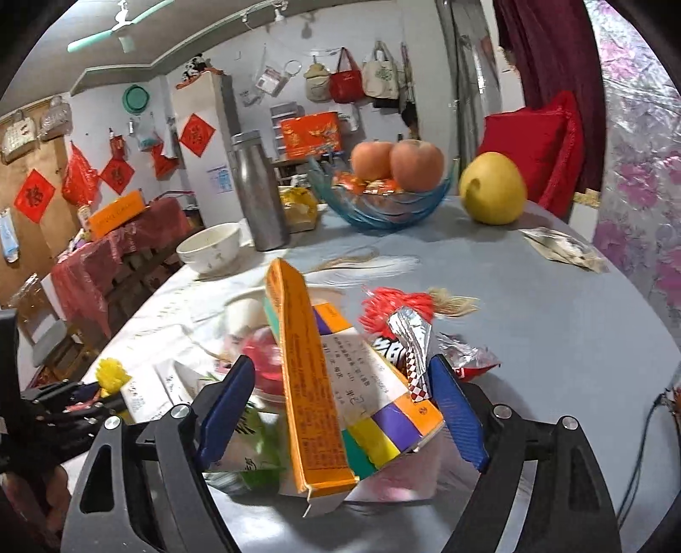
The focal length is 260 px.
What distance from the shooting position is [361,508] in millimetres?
113

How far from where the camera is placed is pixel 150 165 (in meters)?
2.02

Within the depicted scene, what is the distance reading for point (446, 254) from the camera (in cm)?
33.9

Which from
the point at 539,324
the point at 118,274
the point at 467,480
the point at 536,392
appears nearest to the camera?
the point at 467,480

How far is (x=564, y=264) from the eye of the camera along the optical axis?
27.5cm

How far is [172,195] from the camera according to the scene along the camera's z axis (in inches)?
91.94

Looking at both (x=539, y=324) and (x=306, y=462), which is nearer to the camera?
(x=306, y=462)

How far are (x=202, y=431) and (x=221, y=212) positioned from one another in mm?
2603

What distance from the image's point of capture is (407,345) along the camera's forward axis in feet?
0.44

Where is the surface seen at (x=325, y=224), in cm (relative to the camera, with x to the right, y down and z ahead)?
(-3.5, -12.9, 50.9)

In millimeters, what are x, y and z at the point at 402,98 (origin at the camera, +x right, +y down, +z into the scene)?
(485, -1564, 1690)

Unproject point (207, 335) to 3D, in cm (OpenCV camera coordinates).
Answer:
(-15.4, 5.2, 26.8)

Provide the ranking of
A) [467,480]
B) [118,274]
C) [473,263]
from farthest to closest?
[118,274], [473,263], [467,480]

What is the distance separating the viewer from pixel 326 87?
67.13 inches

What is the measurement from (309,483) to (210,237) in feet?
1.54

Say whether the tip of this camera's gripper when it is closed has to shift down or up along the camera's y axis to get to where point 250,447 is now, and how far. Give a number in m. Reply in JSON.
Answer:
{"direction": "down", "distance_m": 0.037}

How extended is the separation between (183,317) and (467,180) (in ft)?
1.60

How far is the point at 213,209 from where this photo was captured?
88.85 inches

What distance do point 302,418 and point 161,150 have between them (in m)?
3.10

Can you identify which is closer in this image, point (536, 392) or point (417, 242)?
point (536, 392)

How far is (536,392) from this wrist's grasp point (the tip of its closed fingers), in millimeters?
155

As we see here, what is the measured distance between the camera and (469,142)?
1.72m

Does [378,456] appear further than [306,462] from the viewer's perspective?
Yes

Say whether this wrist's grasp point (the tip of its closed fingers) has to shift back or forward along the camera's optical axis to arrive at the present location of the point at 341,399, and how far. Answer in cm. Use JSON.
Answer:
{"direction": "back", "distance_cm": 2.0}

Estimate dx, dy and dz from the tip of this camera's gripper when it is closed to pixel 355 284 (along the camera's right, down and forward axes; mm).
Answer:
(13, -42, 181)

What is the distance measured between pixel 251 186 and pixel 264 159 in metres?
0.05

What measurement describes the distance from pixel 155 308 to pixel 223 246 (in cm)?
15.4
